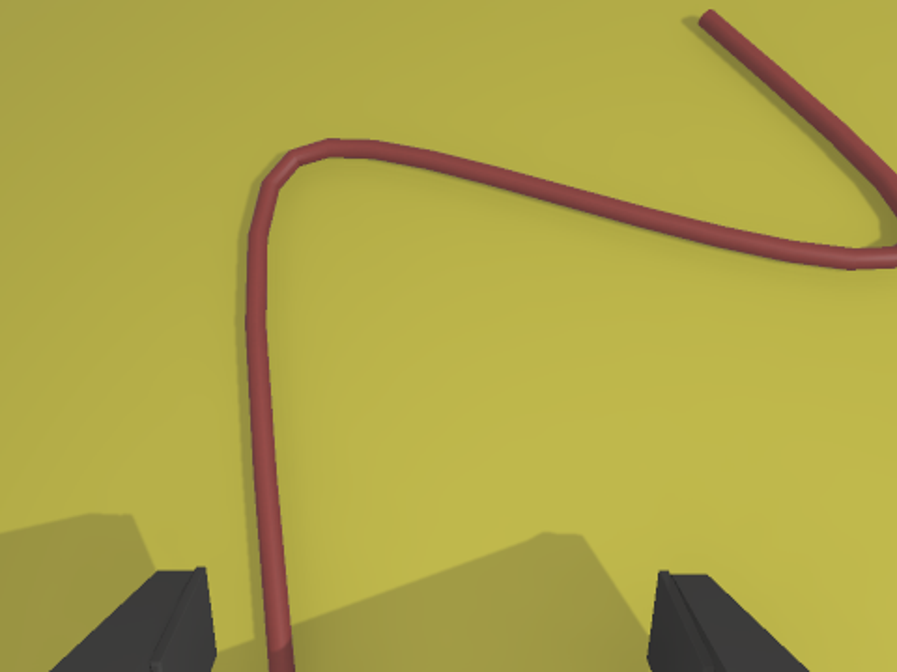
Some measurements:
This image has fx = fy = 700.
The gap between the jaw tips and pixel x=445, y=555 is about 18 mm.
